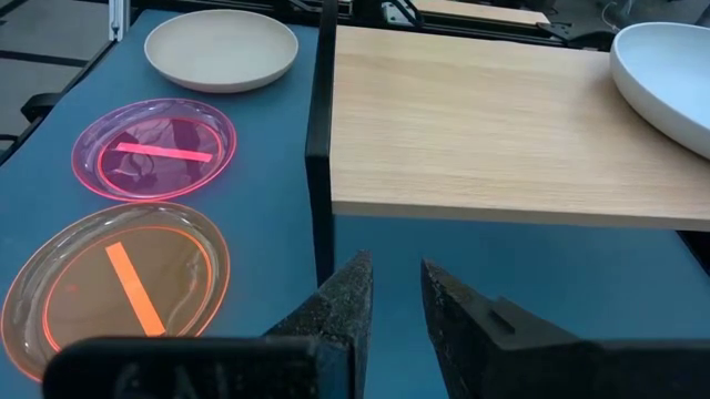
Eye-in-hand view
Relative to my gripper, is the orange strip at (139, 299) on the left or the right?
left
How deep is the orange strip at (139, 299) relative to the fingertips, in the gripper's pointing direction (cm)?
13.8 centimetres
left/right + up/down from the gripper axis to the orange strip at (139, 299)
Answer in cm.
left: 18.1 centimetres, then down: 11.4 centimetres
